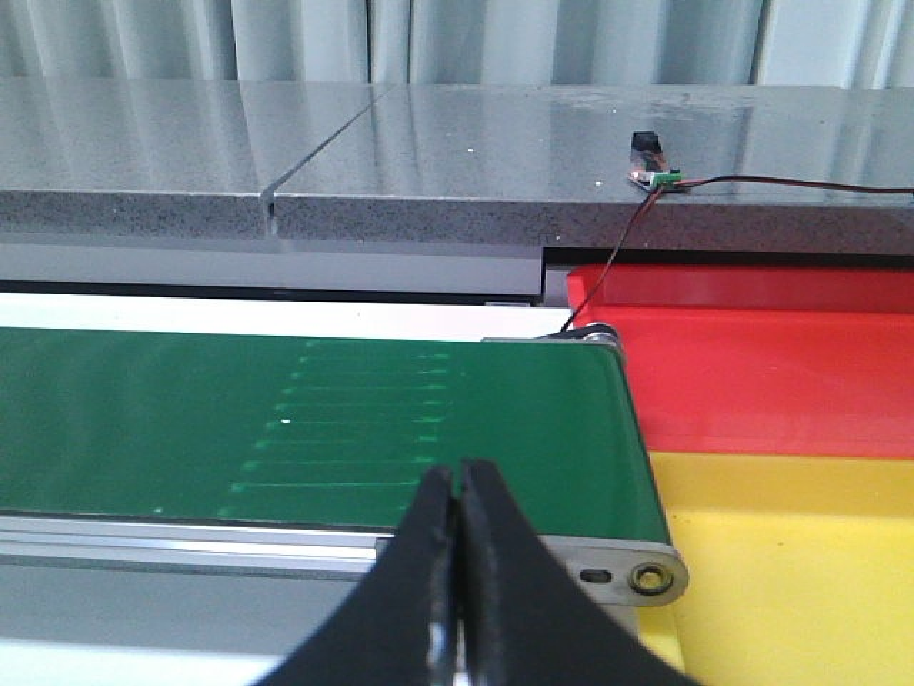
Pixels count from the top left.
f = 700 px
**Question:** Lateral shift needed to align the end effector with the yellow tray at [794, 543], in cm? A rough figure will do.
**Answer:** 16 right

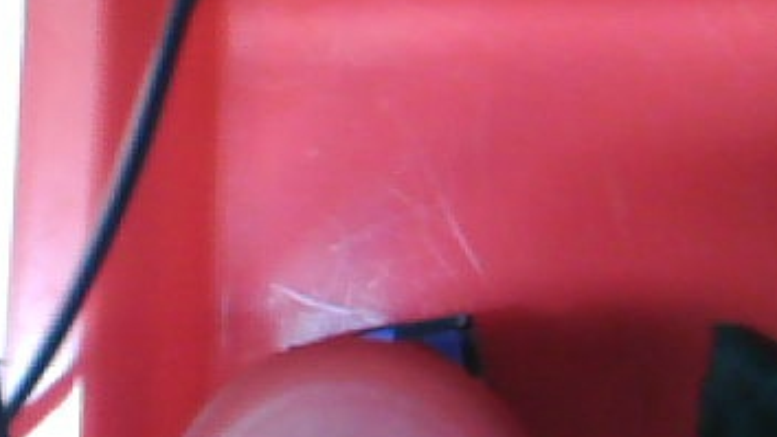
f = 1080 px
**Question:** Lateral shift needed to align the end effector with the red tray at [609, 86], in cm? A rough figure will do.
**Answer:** 4 right

